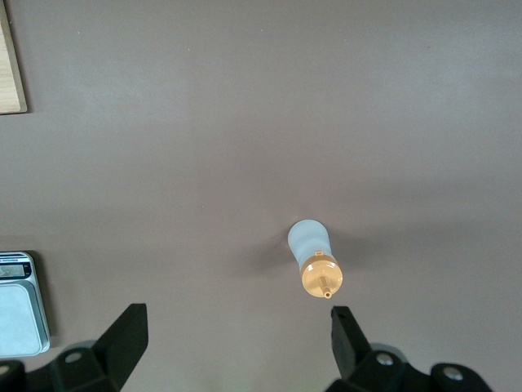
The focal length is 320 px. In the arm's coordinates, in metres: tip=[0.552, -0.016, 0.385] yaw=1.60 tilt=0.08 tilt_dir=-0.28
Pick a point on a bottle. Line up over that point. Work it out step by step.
Bottle: at (308, 241)
Going straight down, the gripper lands at: (259, 189)
Offset right in the picture ≈ 0.074 m
Offset up in the picture ≈ -0.066 m
Picture right, in the arm's axes = (cos(yaw), sin(yaw)) = (cos(1.60), sin(1.60)) = (-0.029, 1.000)
Picture up, in the arm's axes = (-sin(yaw), cos(yaw)) = (-1.000, -0.029)
Move = offset right × picture right + offset up × picture up = 0.074 × (-0.029, 1.000) + (-0.066) × (-1.000, -0.029) = (0.064, 0.076) m
New position = tip + move = (0.552, -0.016) + (0.064, 0.076) = (0.616, 0.060) m
Distance to move = √(0.064² + 0.076²) = 0.099 m
Already lined up (within 0.02 m)? 0.099 ≥ 0.02, so no
